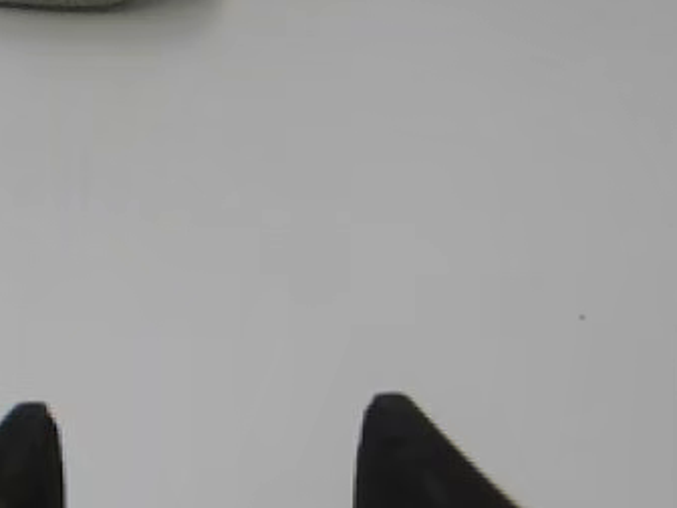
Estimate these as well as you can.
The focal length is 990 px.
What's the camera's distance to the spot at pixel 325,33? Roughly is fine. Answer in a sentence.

It's 52cm away.

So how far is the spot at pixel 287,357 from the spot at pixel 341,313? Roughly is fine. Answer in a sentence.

My estimate is 3cm.

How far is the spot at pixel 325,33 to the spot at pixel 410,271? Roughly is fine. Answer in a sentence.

I get 16cm.

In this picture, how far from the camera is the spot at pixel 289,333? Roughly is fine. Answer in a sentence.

I'd estimate 40cm.

